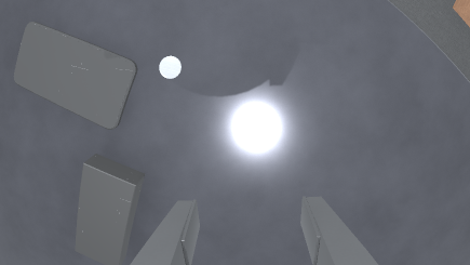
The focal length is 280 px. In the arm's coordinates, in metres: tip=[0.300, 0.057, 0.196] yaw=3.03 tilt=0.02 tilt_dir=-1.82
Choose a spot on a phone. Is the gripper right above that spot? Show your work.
Phone: at (75, 74)
Where the gripper would land: (247, 129)
Error right in the picture ≈ -0.164 m
Error up in the picture ≈ 0.066 m
Picture right, in the arm's axes = (cos(yaw), sin(yaw)) = (cos(3.03), sin(3.03)) = (-0.994, 0.111)
Picture up, in the arm's axes = (-sin(yaw), cos(yaw)) = (-0.111, -0.994)
Move = error right × picture right + error up × picture up = -0.164 × (-0.994, 0.111) + 0.066 × (-0.111, -0.994) = (0.156, -0.084) m
New position = tip + move = (0.300, 0.057) + (0.156, -0.084) = (0.456, -0.027) m
Length of the move = √(0.156² + (-0.084)²) = 0.177 m
Lined up (within 0.02 m)? 0.177 ≥ 0.02, so no
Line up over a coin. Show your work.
Coin: at (170, 67)
Where the gripper would land: (247, 129)
Error right in the picture ≈ -0.067 m
Error up in the picture ≈ 0.060 m
Picture right, in the arm's axes = (cos(yaw), sin(yaw)) = (cos(3.03), sin(3.03)) = (-0.994, 0.111)
Picture up, in the arm's axes = (-sin(yaw), cos(yaw)) = (-0.111, -0.994)
Move = error right × picture right + error up × picture up = -0.067 × (-0.994, 0.111) + 0.060 × (-0.111, -0.994) = (0.060, -0.067) m
New position = tip + move = (0.300, 0.057) + (0.060, -0.067) = (0.360, -0.010) m
Length of the move = √(0.060² + (-0.067)²) = 0.090 m
Lined up already (within 0.02 m)? 0.090 ≥ 0.02, so no
